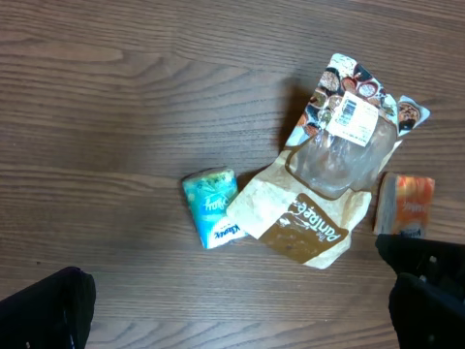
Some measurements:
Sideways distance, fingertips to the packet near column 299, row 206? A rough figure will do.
Right 6 cm.
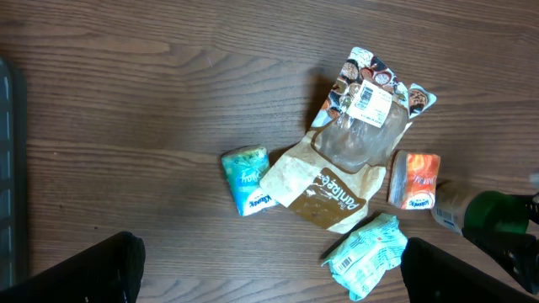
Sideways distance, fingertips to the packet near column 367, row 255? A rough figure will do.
Right 13 cm.
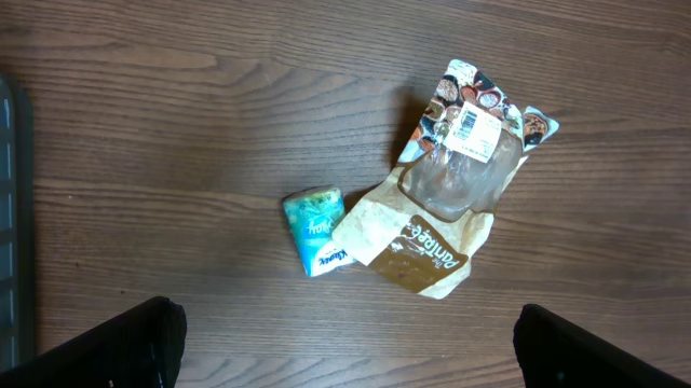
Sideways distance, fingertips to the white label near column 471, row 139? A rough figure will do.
Right 10 cm.
